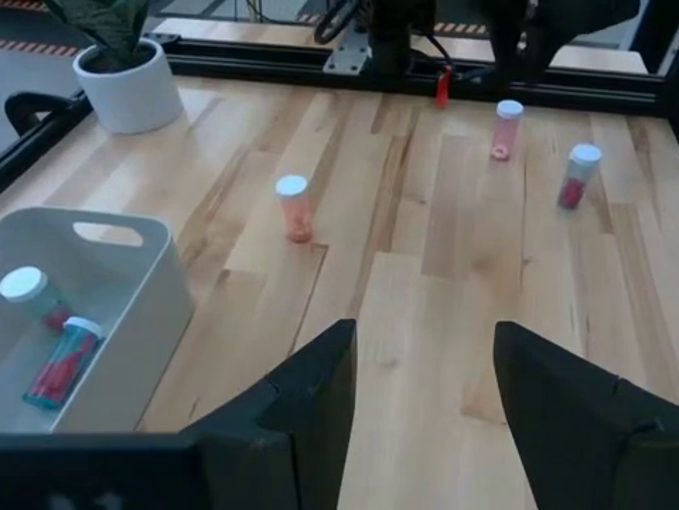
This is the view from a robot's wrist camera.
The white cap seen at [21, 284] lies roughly 34 cm from the fingertips.
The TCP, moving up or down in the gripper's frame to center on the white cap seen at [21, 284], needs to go 7 cm down.
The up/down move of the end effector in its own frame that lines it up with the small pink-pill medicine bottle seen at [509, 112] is 4 cm up.
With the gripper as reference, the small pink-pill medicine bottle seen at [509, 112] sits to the right.
